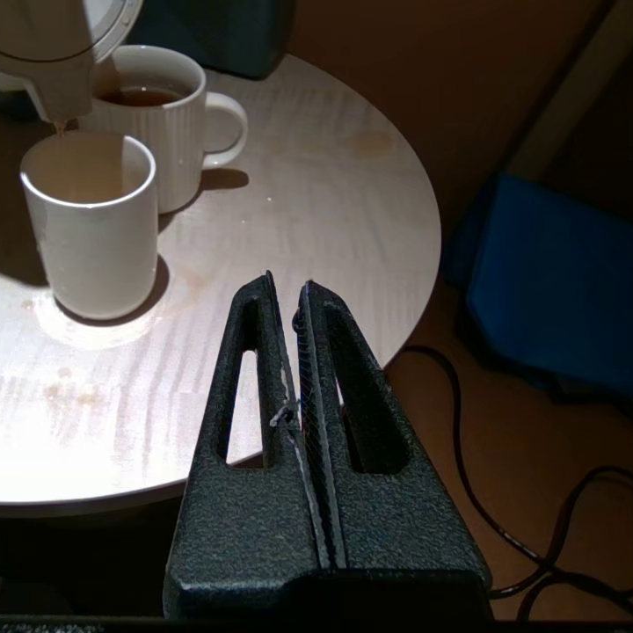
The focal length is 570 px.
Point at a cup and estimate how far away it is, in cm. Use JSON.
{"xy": [89, 170], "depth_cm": 34.3}
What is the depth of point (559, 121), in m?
0.712
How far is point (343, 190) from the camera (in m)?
0.493
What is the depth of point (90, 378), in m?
0.345
